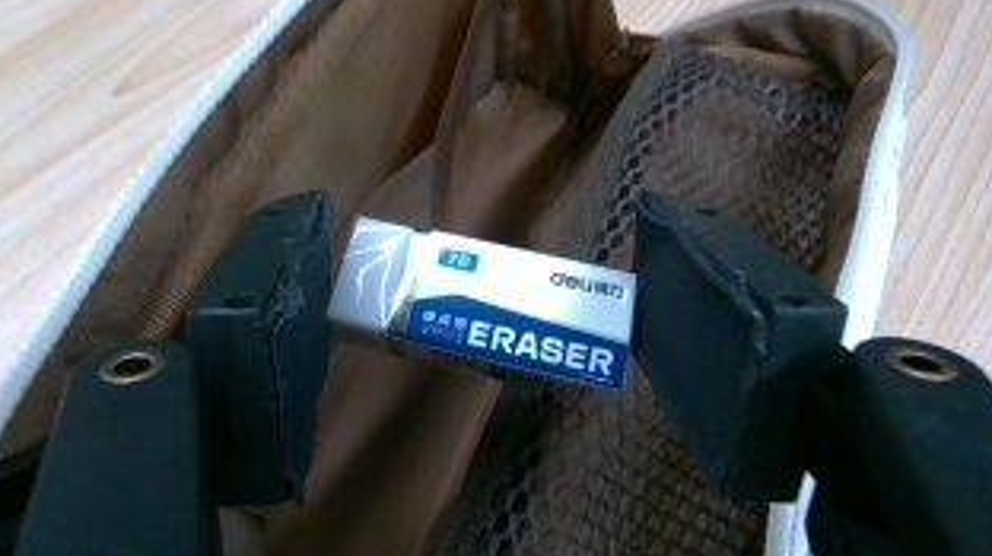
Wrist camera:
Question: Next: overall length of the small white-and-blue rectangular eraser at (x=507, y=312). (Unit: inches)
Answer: 1.6 in

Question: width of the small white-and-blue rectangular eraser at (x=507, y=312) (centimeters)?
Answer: 1.8 cm

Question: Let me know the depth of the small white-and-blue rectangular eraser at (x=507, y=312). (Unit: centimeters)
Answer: 9.5 cm

